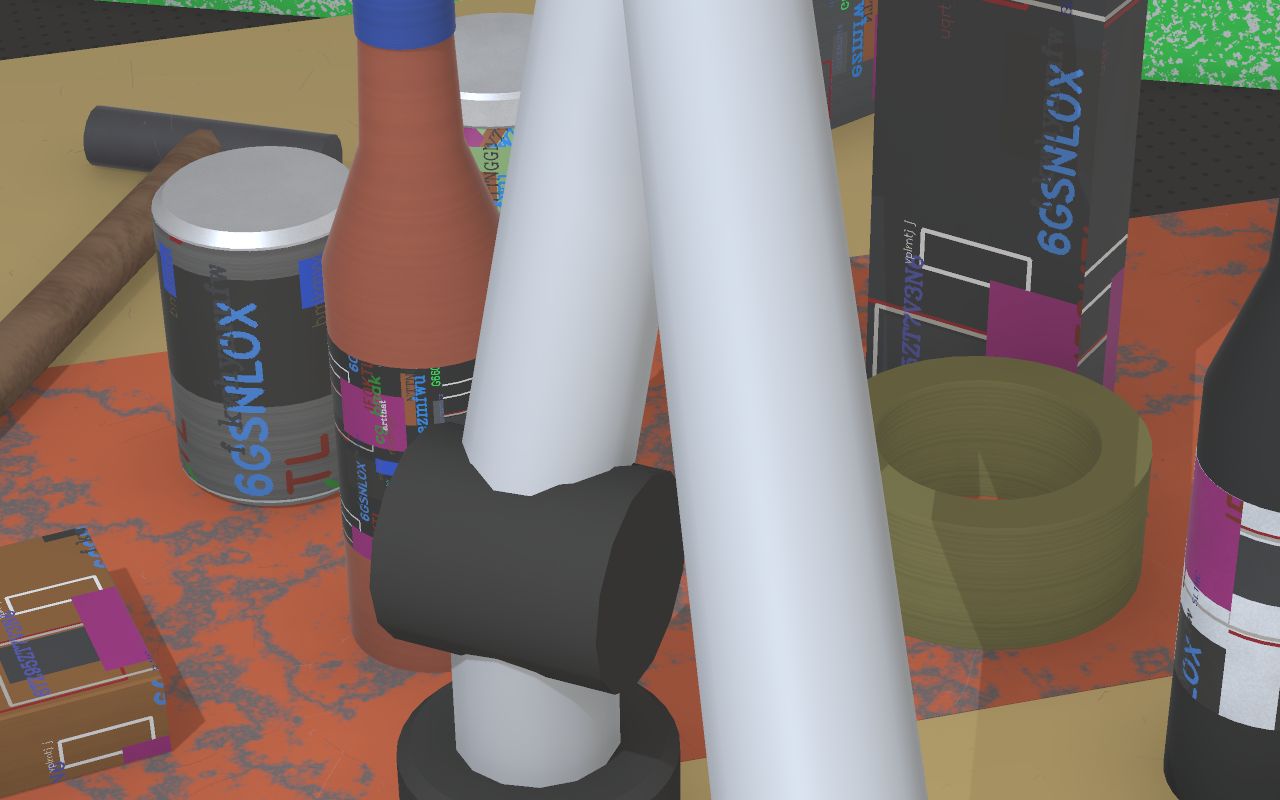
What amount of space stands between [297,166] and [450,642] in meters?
0.259

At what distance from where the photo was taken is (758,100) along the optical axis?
69.3 cm

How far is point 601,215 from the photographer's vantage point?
76.7 centimetres

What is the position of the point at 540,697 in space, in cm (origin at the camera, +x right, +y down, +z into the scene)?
(-2.8, 8.4, 79.7)

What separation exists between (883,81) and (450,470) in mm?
290

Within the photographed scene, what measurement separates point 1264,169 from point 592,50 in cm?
261.1

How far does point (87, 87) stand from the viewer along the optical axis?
1.312m

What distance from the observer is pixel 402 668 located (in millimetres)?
921

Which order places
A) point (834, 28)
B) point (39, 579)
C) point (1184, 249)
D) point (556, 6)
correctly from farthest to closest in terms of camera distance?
point (834, 28), point (1184, 249), point (39, 579), point (556, 6)

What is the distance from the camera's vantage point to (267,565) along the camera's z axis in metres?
0.974

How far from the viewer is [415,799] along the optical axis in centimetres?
81.8

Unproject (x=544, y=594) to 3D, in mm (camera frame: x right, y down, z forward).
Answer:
(-26, 53, 766)

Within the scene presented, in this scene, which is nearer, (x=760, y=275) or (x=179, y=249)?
(x=760, y=275)

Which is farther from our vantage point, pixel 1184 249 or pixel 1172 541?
pixel 1184 249

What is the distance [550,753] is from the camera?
80.8 centimetres

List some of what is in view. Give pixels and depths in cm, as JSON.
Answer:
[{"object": "hammer", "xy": [121, 228], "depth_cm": 113.7}]

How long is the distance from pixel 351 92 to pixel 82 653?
1.571ft

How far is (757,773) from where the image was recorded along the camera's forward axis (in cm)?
62.4
